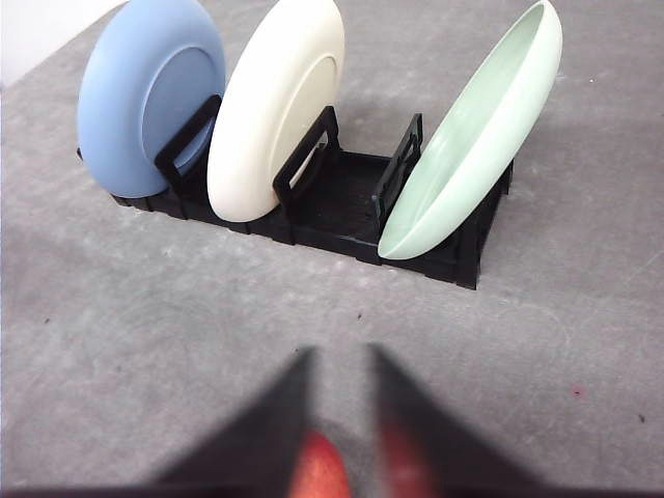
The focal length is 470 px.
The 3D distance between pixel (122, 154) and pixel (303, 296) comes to 19.6 cm.
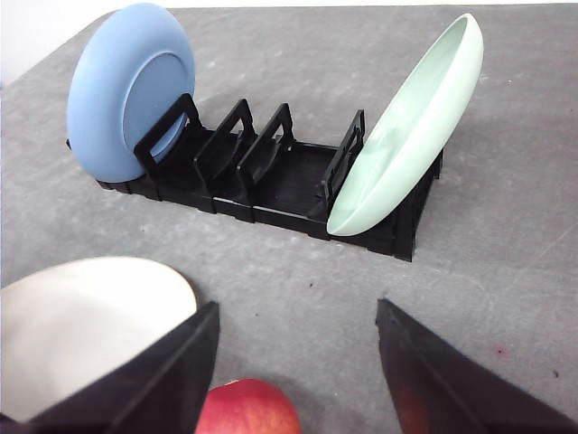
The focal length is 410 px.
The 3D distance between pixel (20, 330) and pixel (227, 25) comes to 60.3 cm.
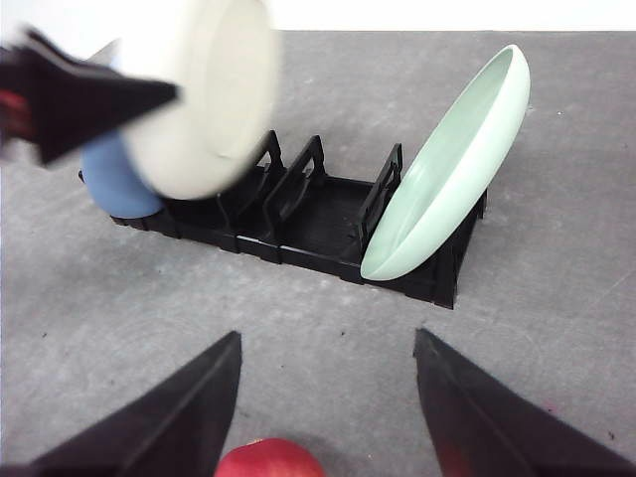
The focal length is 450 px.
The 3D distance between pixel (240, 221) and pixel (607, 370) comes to 33.0 cm.
